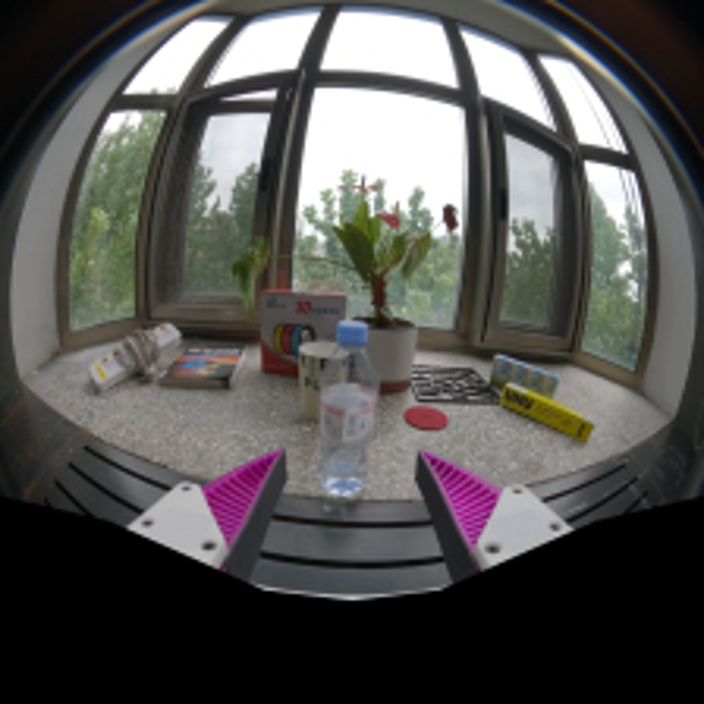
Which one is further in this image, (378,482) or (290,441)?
(290,441)

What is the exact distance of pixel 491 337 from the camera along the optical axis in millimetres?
934

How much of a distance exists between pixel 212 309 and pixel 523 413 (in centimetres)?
100.8

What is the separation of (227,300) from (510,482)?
3.337 ft

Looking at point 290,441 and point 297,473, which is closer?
point 297,473

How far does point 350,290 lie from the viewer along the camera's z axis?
3.217 ft

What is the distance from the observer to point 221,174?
2.585 ft

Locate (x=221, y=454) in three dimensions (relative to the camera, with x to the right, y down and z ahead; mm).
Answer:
(-201, 158, 366)

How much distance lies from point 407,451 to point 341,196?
2.807 ft

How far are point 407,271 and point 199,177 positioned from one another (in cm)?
89.1

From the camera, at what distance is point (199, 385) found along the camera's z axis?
22.15 inches

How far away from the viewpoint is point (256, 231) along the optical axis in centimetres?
80.0

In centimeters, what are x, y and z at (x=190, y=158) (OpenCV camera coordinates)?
(-66.1, -78.2, 74.5)

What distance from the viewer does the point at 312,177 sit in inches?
33.34

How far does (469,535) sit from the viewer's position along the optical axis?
0.072 metres

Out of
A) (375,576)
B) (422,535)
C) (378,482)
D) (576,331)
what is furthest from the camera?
(576,331)

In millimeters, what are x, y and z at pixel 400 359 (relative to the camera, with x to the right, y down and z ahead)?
(108, 20, 611)

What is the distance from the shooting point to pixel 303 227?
907mm

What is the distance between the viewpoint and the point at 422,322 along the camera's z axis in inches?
40.68

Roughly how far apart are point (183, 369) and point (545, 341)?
128.0cm

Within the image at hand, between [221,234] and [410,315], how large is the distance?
0.779m

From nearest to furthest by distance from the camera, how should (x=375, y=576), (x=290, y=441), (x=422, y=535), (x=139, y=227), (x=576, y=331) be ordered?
(x=375, y=576) → (x=422, y=535) → (x=290, y=441) → (x=139, y=227) → (x=576, y=331)

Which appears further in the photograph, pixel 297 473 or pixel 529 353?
pixel 529 353
